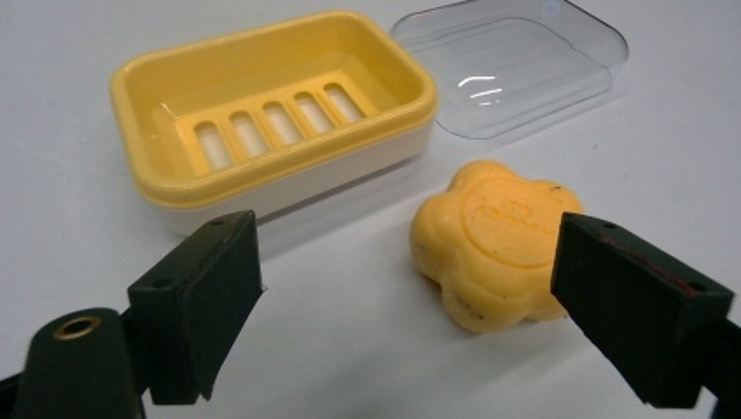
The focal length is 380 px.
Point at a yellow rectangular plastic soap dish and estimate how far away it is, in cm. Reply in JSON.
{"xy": [266, 112], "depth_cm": 19.8}
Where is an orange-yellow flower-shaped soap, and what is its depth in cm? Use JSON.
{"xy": [484, 226], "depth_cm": 12.6}
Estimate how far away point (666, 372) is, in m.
0.065
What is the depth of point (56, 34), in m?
0.242
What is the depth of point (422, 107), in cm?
16.1
